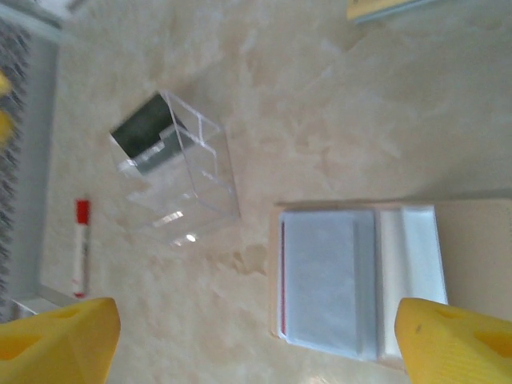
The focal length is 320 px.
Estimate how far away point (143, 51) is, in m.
0.421
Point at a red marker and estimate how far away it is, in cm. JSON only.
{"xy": [82, 206], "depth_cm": 47.2}
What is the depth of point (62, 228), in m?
0.540
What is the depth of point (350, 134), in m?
0.229
